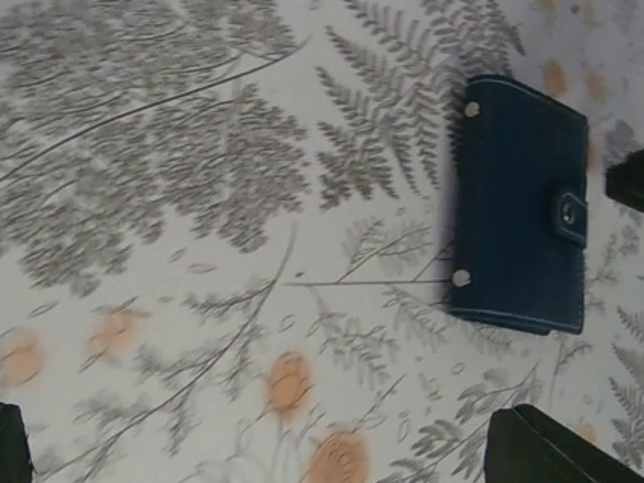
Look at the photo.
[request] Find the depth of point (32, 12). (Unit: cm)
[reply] 18.0
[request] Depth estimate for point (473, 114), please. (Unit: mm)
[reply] 286
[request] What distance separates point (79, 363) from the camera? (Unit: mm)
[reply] 185
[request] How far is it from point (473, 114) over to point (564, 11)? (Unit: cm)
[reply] 11.8
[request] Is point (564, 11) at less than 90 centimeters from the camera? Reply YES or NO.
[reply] YES
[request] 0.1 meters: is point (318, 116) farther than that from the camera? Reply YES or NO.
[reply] YES
